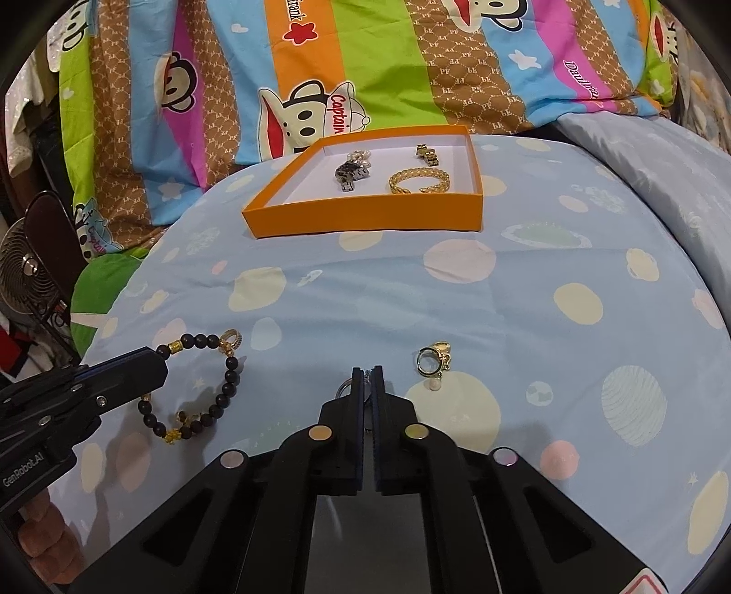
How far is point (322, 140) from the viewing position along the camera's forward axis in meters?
0.354

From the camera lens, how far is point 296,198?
295 millimetres

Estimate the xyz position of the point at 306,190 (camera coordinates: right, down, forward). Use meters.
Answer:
(-0.070, -0.134, 0.303)

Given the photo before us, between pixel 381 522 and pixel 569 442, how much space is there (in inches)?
3.56

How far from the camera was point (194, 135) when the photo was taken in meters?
0.485

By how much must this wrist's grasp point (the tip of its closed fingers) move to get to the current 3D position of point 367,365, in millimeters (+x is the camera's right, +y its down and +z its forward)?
(-1, -6, 17)

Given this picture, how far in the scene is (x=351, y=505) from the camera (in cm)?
10.1

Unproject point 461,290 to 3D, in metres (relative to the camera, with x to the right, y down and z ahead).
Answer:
(0.056, -0.010, 0.164)

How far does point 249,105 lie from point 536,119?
52.6 centimetres

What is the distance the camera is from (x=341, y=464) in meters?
0.070

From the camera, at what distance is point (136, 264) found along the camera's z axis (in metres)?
0.452

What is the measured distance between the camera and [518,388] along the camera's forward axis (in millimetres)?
118

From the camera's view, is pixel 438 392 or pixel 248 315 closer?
pixel 438 392

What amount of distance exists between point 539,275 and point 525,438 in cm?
10.4

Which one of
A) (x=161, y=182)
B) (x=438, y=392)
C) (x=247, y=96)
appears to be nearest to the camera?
(x=438, y=392)

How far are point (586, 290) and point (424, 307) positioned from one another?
10.9cm

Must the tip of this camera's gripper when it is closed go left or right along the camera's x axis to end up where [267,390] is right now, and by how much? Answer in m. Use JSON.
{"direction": "left", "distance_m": 0.057}

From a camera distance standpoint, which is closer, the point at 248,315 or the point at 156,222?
the point at 248,315

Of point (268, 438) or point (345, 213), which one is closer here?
point (268, 438)

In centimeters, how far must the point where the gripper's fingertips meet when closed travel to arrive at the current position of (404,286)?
7.1

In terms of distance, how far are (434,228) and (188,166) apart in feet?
2.037

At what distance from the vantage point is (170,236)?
34.6 cm

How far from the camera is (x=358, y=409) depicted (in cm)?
9.2

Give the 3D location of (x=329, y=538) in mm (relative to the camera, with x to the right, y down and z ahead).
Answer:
(-16, 100, 92)

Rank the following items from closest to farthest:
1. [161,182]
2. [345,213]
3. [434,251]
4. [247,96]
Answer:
[434,251] < [345,213] < [247,96] < [161,182]

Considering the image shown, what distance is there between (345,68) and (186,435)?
1.873 ft

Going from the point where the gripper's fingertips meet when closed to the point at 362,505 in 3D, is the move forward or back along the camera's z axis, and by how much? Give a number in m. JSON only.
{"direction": "back", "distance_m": 0.029}
